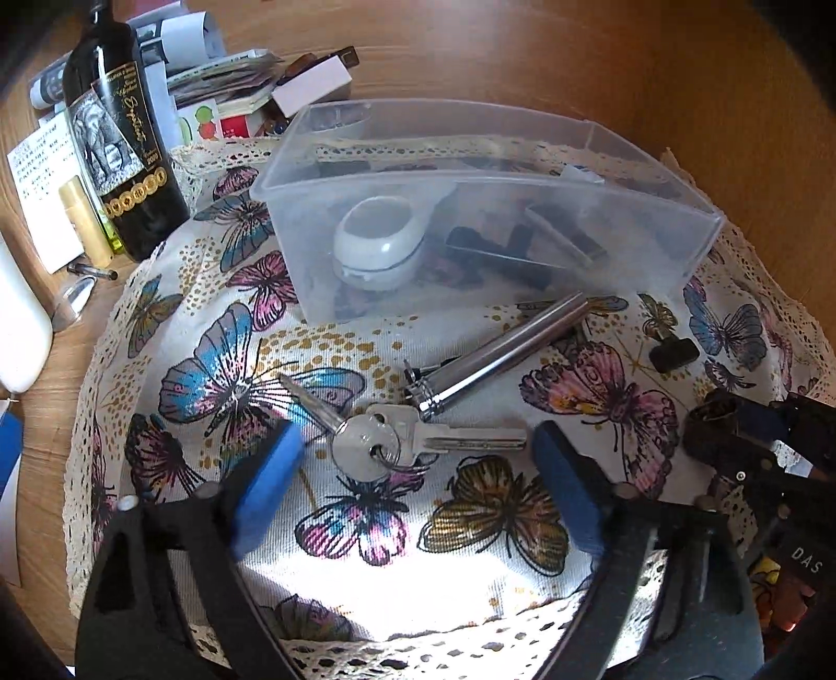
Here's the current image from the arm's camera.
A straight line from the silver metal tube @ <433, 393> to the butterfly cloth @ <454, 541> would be 5.5 centimeters long.
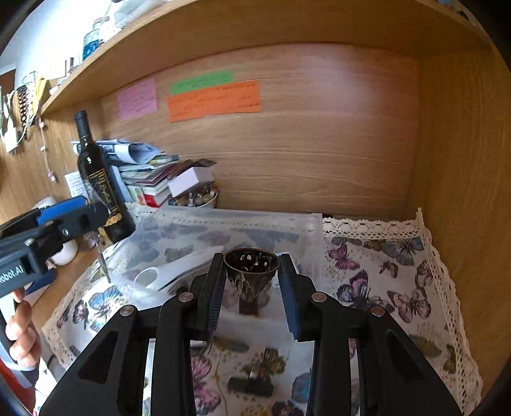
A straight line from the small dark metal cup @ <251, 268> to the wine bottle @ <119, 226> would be 35.8 centimeters long.
